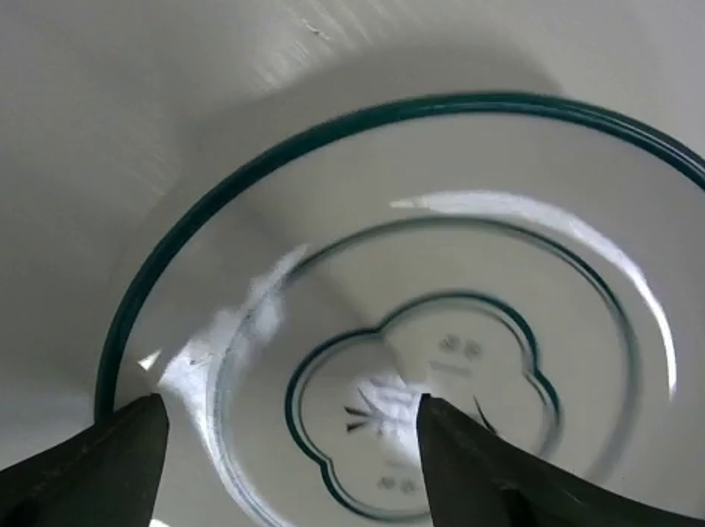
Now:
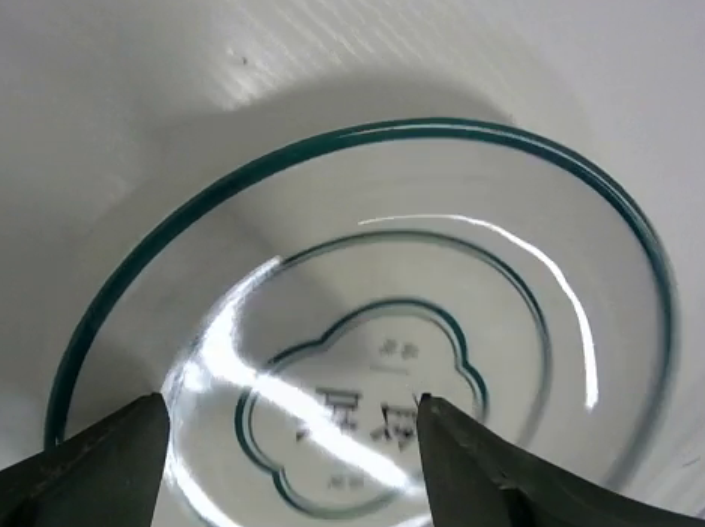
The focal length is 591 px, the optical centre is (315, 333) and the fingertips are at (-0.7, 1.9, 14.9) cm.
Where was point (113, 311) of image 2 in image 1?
[146, 304]
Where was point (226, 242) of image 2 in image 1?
[256, 231]
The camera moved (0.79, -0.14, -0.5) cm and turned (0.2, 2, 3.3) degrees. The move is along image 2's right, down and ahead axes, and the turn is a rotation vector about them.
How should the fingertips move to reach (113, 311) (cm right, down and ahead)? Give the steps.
Same point in image 1: (146, 304)
Lens distortion: small
Corrected for the turn = (146, 304) rotated by (-0.2, -2, -3.3) degrees = (122, 316)
Disparity in x = 122 − 113 = 9 px, too small to triangulate
Estimated depth ≈ 13.8 cm
Right of the camera = (x − centre x) × depth / focal length = (113 − 315) × 13.8 / 591 = -4.7 cm
Down from the camera = (y − centre y) × depth / focal length = (311 − 333) × 13.8 / 591 = -0.5 cm
From the fingertips = (right, down, depth) − fingertips = (-4.7, -0.5, 13.8) − (-0.7, 1.9, 14.9) = (-4.0, -2.4, -1.1) cm
Between the fingers? no
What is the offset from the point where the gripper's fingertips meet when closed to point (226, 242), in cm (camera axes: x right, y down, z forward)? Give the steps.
Same point in image 1: (256, 231)
Lens distortion: small
Corrected for the turn = (256, 231) rotated by (-0.2, -2, -3.3) degrees = (229, 237)
Disparity in y = 237 − 242 = -5 px, too small to triangulate
Estimated depth ≈ 14.0 cm
Right of the camera = (x − centre x) × depth / focal length = (226 − 315) × 14.0 / 591 = -2.1 cm
Down from the camera = (y − centre y) × depth / focal length = (242 − 333) × 14.0 / 591 = -2.2 cm
From the fingertips = (right, down, depth) − fingertips = (-2.1, -2.2, 14.0) − (-0.7, 1.9, 14.9) = (-1.4, -4.1, -0.9) cm
Between the fingers? no
